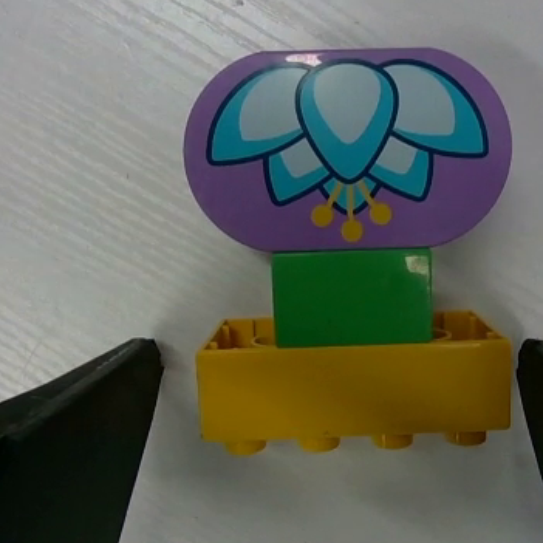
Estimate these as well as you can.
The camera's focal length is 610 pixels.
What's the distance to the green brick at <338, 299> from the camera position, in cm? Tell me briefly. From the lens, the green brick at <338, 299> is about 11.9 cm away.
